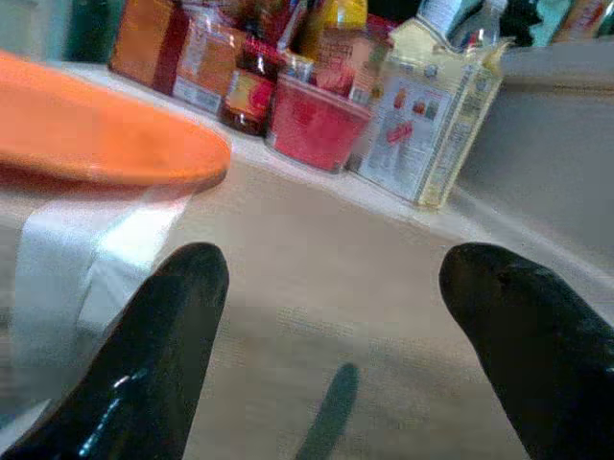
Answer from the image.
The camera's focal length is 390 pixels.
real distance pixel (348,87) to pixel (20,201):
0.367 m
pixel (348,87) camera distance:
0.439 m
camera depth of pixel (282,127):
0.462 m
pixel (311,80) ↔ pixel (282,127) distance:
0.078 m
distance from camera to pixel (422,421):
0.175 m
